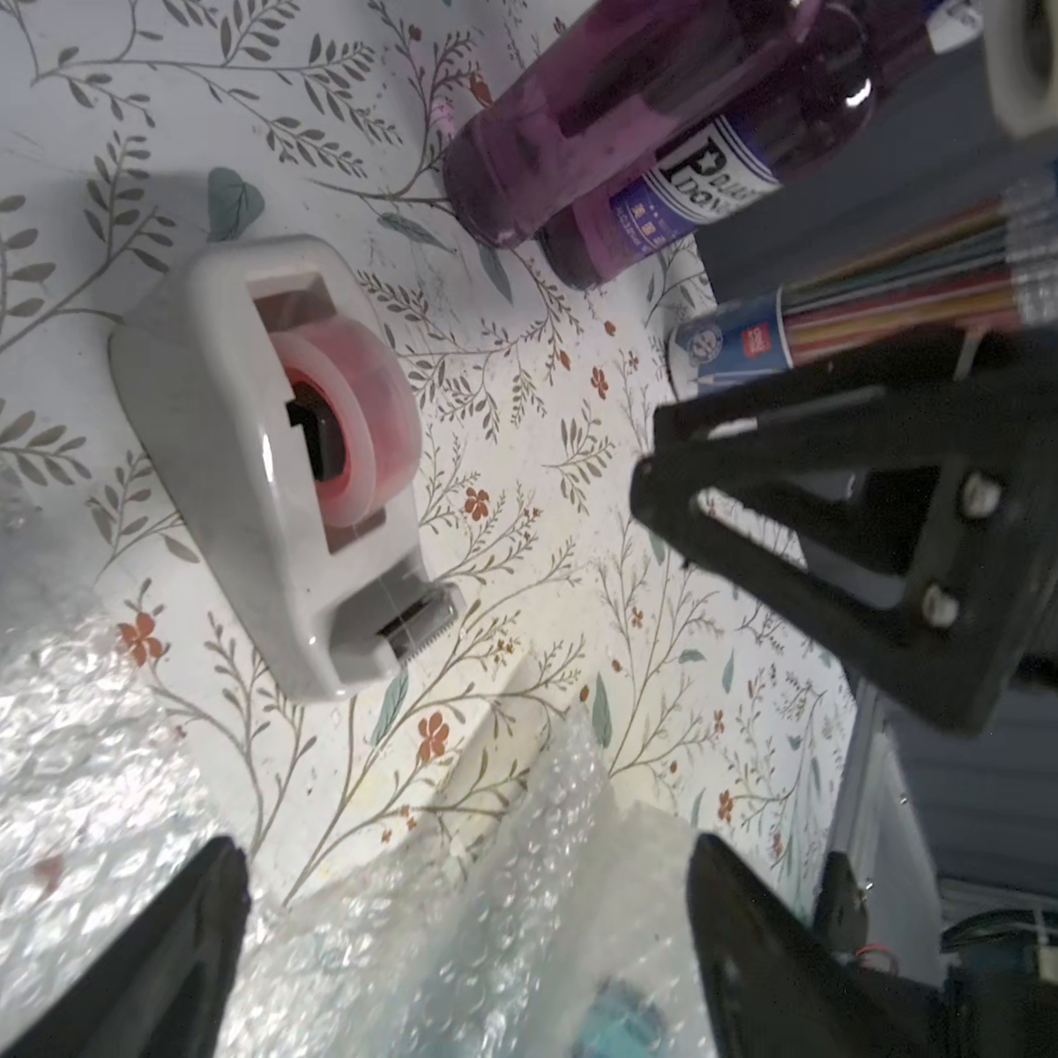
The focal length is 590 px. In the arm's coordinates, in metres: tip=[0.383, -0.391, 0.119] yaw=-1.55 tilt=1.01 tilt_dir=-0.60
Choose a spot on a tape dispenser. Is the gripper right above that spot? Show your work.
Tape dispenser: at (273, 460)
Going straight down, the gripper lands at: (222, 803)
Error right in the image ≈ -0.015 m, ignoring height (the point only appears right of the landing spot because of the viewpoint)
Error up in the image ≈ 0.076 m
Image right, in the arm's axes = (cos(yaw), sin(yaw)) = (cos(-1.55), sin(-1.55)) = (0.021, -1.000)
Image up, in the arm's axes = (-sin(yaw), cos(yaw)) = (1.000, 0.021)
Move = error right × image right + error up × image up = -0.015 × (0.021, -1.000) + 0.076 × (1.000, 0.021) = (0.076, 0.017) m
New position = tip + move = (0.383, -0.391) + (0.076, 0.017) = (0.459, -0.374) m
Length of the move = √(0.076² + 0.017²) = 0.078 m
Lined up (within 0.02 m)? 0.078 ≥ 0.02, so no
